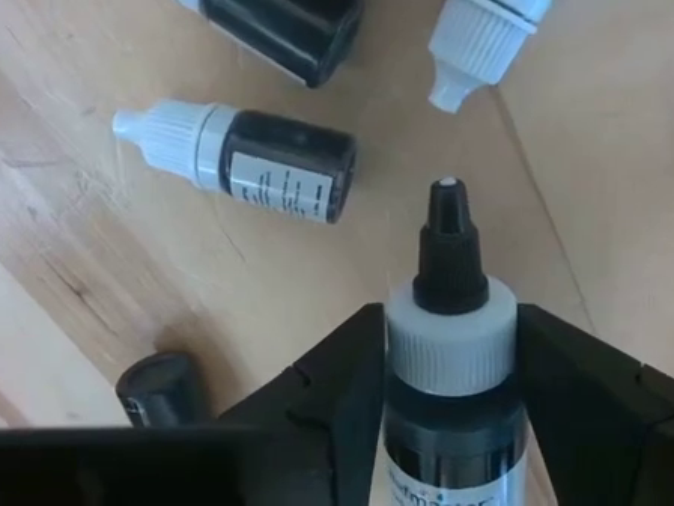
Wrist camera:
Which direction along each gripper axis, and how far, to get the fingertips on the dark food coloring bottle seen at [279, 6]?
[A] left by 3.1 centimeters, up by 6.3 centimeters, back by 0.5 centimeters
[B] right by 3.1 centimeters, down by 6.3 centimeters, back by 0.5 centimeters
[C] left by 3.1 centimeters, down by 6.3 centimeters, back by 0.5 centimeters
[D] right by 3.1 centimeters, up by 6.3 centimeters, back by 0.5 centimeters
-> A
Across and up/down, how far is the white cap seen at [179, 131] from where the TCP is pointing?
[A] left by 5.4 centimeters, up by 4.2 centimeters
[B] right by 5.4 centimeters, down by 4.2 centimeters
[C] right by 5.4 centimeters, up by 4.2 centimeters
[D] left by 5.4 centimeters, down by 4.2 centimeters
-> A
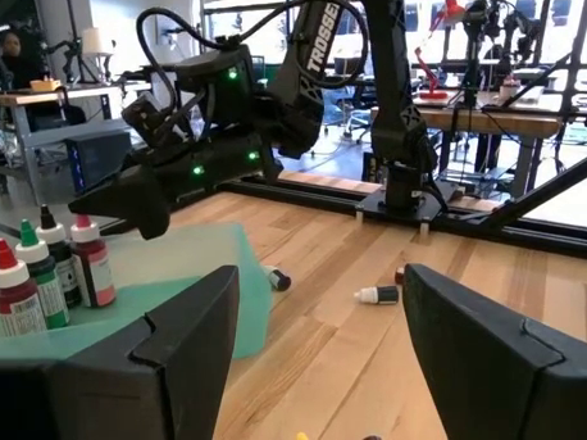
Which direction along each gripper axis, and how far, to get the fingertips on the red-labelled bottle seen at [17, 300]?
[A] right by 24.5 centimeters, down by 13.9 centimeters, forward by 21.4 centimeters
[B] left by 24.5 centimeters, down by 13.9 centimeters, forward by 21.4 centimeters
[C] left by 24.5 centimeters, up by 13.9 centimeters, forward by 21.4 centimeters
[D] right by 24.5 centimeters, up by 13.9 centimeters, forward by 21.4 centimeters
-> B
